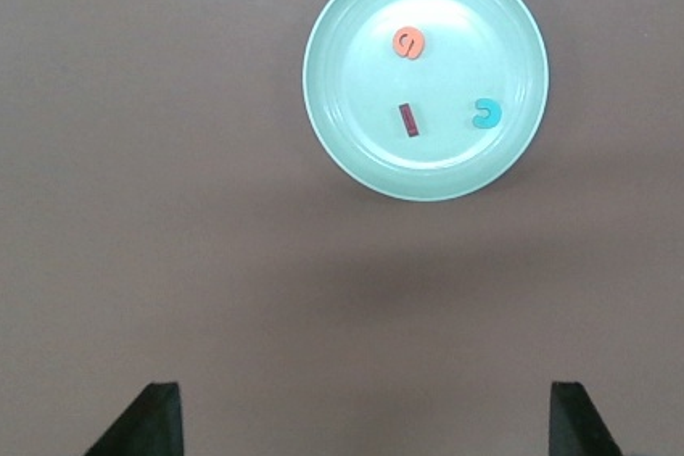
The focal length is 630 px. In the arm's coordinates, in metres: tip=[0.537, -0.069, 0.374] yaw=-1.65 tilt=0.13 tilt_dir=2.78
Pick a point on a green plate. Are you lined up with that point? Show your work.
Green plate: pixel (425, 128)
Where the gripper would land: (410, 140)
Error right in the image: about 0.013 m
Error up in the image: about 0.010 m
Image right, in the arm's axes = (cos(yaw), sin(yaw)) = (cos(-1.65), sin(-1.65)) = (-0.079, -0.997)
Image up, in the arm's axes = (-sin(yaw), cos(yaw)) = (0.997, -0.079)
Move = error right * image right + error up * image up = 0.013 * (-0.079, -0.997) + 0.010 * (0.997, -0.079) = (0.009, -0.014) m
Target = tip + move = (0.537, -0.069) + (0.009, -0.014) = (0.546, -0.083) m
Distance to move = sqrt(0.009^2 + (-0.014)^2) = 0.017 m
Lined up (within 0.02 m)? 0.017 < 0.02, so yes
